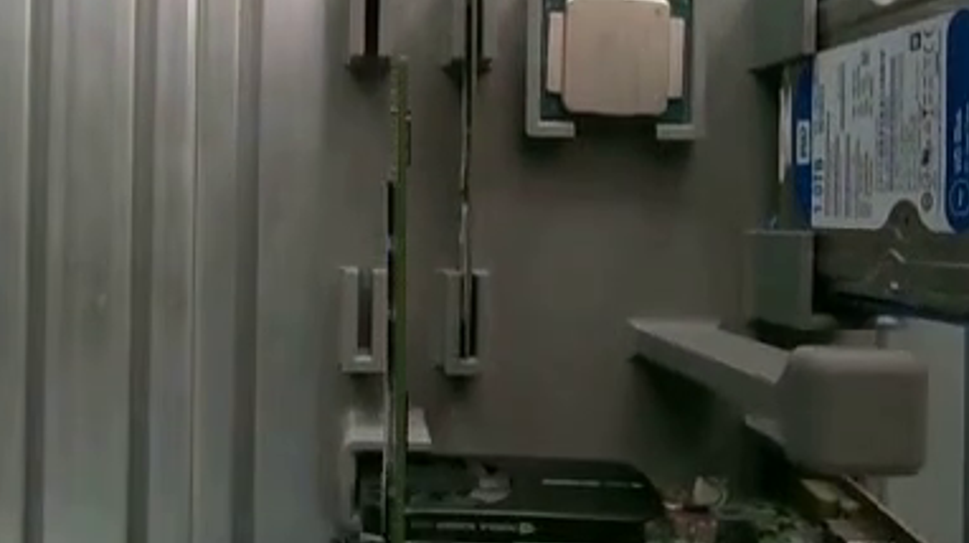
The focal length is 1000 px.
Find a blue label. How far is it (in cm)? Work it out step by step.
Position in the image: (962, 29)
Edges: (961, 11), (961, 232)
Span in pixels = 232 - 11 = 221 px
Physical span ~ 5.8 cm
Depth = focal length * physical span / span in pixels = 1000 * 5.8 / 221 = 26.2 cm
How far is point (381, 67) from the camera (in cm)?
37.3
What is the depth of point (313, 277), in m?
0.373
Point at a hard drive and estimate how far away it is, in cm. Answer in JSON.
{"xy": [962, 130], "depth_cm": 25.9}
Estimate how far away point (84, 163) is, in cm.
37.7
